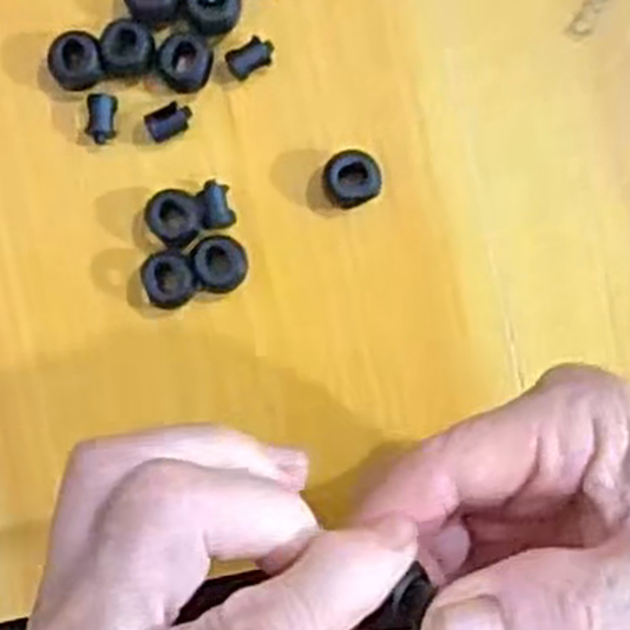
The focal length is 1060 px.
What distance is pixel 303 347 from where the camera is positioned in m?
0.332

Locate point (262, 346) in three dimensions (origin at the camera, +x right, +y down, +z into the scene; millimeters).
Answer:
(-16, 10, 331)

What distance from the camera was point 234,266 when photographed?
0.324 m

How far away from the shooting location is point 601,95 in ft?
1.117

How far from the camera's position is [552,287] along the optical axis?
1.097ft

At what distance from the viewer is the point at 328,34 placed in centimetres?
34.2

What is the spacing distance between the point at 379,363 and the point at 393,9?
0.364 feet

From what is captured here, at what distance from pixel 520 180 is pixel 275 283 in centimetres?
8.3

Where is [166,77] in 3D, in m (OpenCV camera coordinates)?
(-0.046, -0.073, 0.335)

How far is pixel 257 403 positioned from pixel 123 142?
9.2 cm

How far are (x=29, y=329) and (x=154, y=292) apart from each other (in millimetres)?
44

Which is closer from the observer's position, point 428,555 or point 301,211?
point 428,555

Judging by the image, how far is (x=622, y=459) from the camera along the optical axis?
0.243 meters

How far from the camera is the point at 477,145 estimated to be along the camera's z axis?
0.338 metres

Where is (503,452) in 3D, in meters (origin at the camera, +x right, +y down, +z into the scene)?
(0.043, 0.032, 0.243)

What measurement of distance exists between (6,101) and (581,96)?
0.594 feet

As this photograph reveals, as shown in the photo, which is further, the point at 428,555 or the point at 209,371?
the point at 209,371

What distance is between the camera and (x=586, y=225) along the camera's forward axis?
1.106 ft

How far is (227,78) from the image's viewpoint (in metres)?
0.339

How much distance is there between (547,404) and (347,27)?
0.152 m
